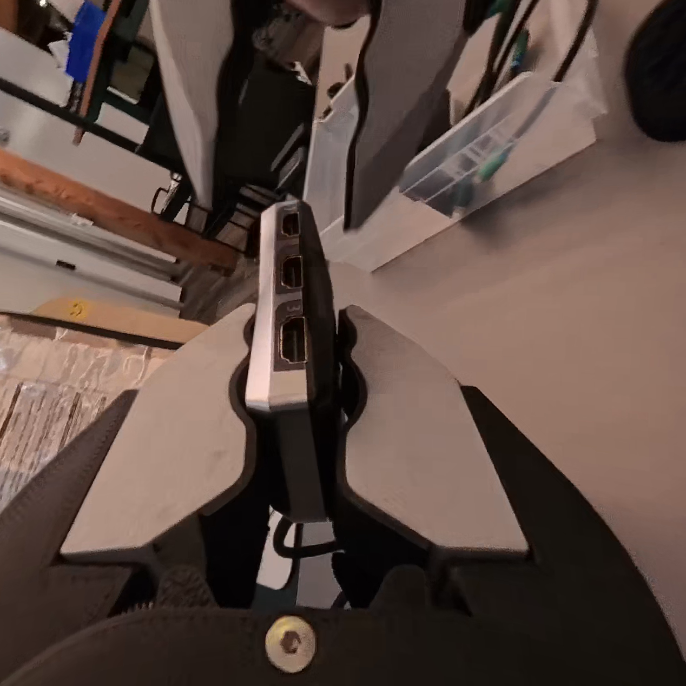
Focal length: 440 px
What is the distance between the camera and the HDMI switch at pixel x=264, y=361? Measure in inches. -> 3.5in.
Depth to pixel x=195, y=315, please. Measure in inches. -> 153.0in.
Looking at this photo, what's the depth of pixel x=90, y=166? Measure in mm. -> 4657mm.
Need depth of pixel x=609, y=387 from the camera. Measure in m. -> 0.299m.
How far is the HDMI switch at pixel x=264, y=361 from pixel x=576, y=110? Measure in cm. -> 34.8cm.
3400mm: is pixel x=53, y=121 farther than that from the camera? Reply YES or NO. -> YES.
